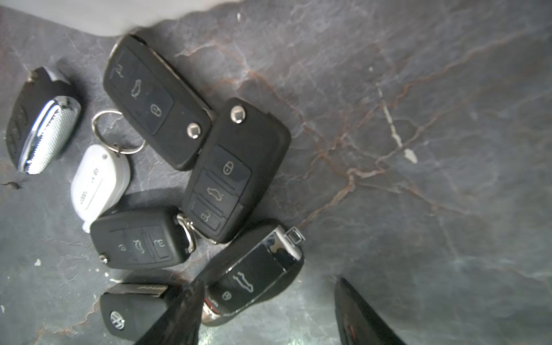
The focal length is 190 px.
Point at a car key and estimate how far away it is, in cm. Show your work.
Pixel: (246, 145)
Endpoints: (199, 156), (265, 190)
Apparent size = √((265 - 199)² + (190 - 156)²) = 74 px
Actual size ≈ 3.3 cm
Depth = focal length × actual size / apparent size = 190 × 3.3 / 74 = 8.5 cm
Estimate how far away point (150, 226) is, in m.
0.103
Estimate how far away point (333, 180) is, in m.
0.088
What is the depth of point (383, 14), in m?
0.072
